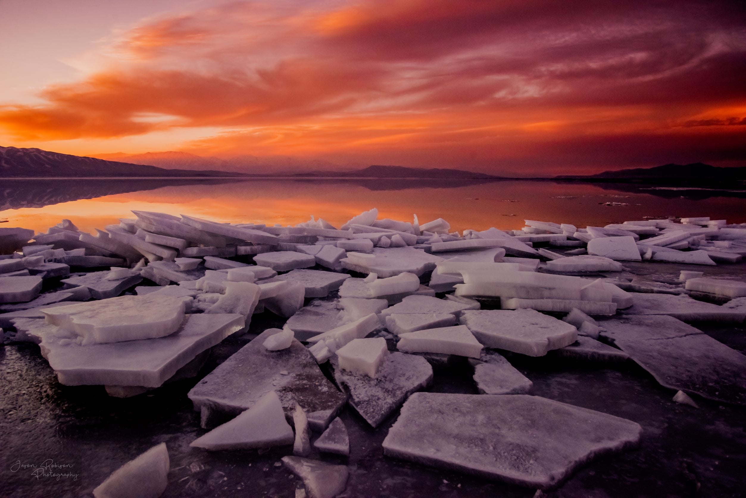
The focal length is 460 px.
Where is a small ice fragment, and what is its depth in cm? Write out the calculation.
Pixel: (251, 428)
Opposite edges: (189, 445), (284, 417)
Span in pixels = √((284 - 189)² + (445 - 417)²) = 99 px
Physical span ≈ 41.3 cm
Distance from the camera = focal length × physical span / span in pixels = 460 × 41.3 / 99 = 191.9 cm
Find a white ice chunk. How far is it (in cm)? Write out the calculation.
Pixel: (121, 318)
Opposite edges: (48, 321), (183, 314)
Span in pixels = √((183 - 48)² + (321 - 314)²) = 135 px
Physical span ≈ 75.3 cm
Distance from the camera = focal length × physical span / span in pixels = 460 × 75.3 / 135 = 256.6 cm
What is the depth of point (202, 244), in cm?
458.0
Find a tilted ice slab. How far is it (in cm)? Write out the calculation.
Pixel: (506, 435)
Opposite edges: (389, 431), (638, 440)
Span in pixels = √((638 - 389)² + (440 - 431)²) = 249 px
Physical span ≈ 103.2 cm
Distance from the camera = focal length × physical span / span in pixels = 460 × 103.2 / 249 = 190.7 cm
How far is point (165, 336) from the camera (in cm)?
248.7
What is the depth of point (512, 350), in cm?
262.7
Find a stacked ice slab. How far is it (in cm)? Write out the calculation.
Pixel: (535, 288)
Opposite edges: (439, 274), (630, 303)
Span in pixels = √((630 - 439)² + (303 - 274)²) = 193 px
Physical span ≈ 136.2 cm
Distance from the camera = focal length × physical span / span in pixels = 460 × 136.2 / 193 = 324.6 cm
